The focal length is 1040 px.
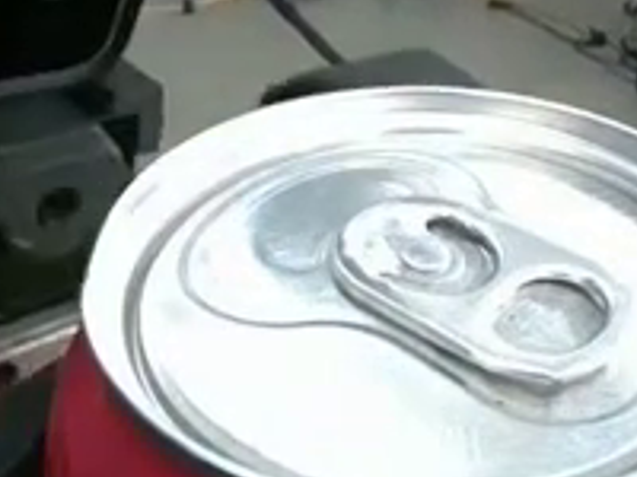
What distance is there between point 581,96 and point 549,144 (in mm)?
3473

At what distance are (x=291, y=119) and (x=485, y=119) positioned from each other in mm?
18

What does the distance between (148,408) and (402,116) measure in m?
0.04

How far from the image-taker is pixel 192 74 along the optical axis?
3.24m

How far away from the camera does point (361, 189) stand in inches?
3.50

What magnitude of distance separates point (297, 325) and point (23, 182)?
0.08 metres

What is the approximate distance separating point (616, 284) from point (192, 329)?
0.03 meters

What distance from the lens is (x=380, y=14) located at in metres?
3.92

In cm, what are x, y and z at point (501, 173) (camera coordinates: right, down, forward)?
(1.6, -0.6, 9.1)

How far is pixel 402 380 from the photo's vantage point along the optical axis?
7.4 centimetres

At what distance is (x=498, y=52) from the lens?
12.184ft

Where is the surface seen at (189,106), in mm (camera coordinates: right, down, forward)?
(-372, -384, 3022)

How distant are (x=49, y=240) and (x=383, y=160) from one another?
0.256ft

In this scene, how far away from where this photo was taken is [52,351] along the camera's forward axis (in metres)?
0.16

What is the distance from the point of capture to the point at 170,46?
3409 mm

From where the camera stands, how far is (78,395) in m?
0.08

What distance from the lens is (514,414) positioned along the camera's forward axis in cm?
7.2

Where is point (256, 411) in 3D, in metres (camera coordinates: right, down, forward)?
(-0.004, 0.012, 0.071)
